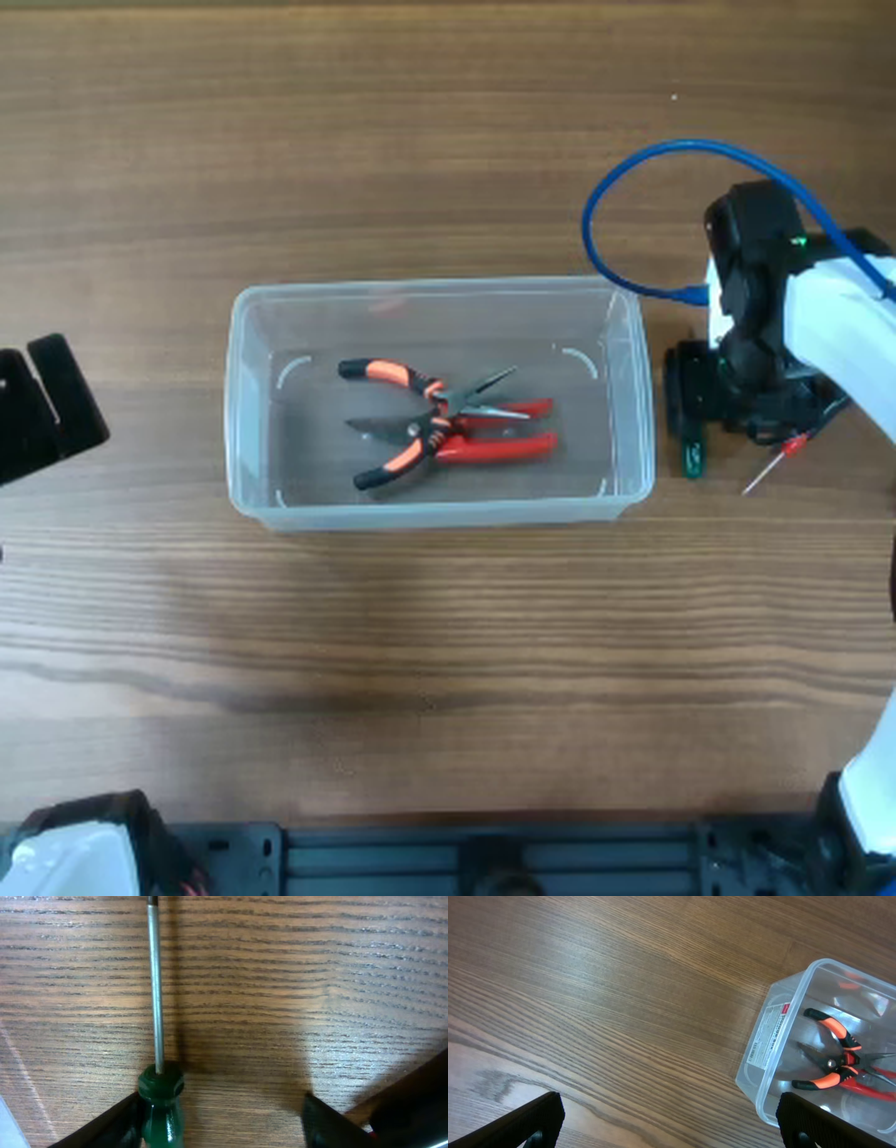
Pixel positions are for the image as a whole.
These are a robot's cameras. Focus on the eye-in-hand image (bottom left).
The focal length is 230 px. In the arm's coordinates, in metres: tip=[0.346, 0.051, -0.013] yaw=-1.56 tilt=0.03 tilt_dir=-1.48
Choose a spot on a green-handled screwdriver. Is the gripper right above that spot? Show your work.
Green-handled screwdriver: pixel (162, 1102)
Spot straight below the gripper: (221, 1101)
Offset right in the image ≈ -0.022 m
Offset up in the image ≈ 0.010 m
Image right, in the arm's axes = (cos(yaw), sin(yaw)) = (cos(-1.56), sin(-1.56)) = (0.011, -1.000)
Image up, in the arm's axes = (-sin(yaw), cos(yaw)) = (1.000, 0.011)
Move = offset right · image right + offset up · image up = -0.022 · (0.011, -1.000) + 0.010 · (1.000, 0.011) = (0.010, 0.022) m
Target = tip + move = (0.346, 0.051) + (0.010, 0.022) = (0.356, 0.073) m
Distance to move = √(0.010² + 0.022²) = 0.024 m
Lined up (within 0.02 m)? 0.024 ≥ 0.02, so no
